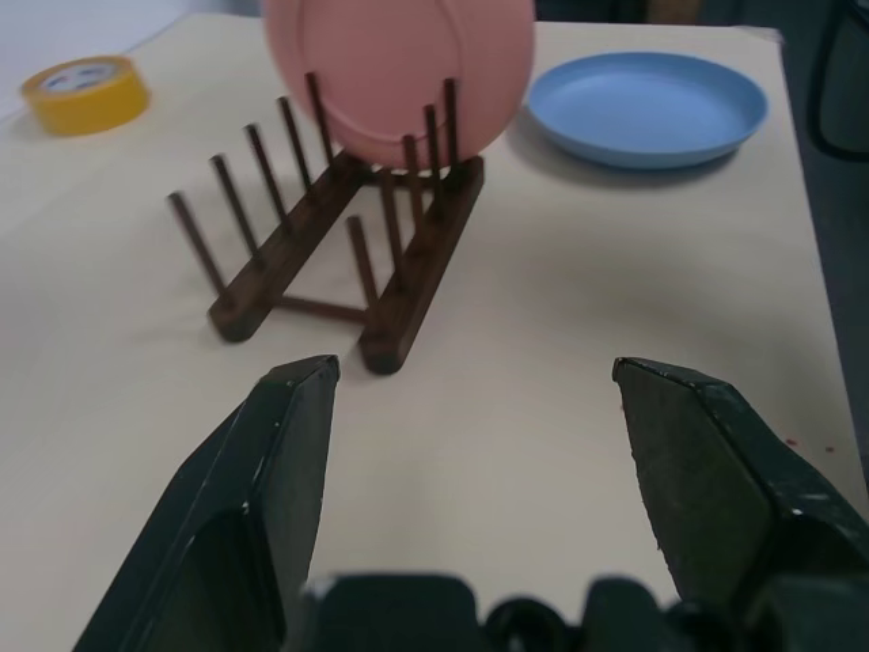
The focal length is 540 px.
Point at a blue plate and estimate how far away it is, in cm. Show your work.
Position in the image: (648, 106)
Edges: (527, 111), (766, 111)
Apparent size = 766 - 527 = 239 px
Actual size ~ 18.6 cm
Distance = focal length * actual size / apparent size = 540 * 18.6 / 239 = 42.0 cm
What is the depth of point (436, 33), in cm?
31.8
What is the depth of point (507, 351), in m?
0.297
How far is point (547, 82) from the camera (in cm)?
48.2
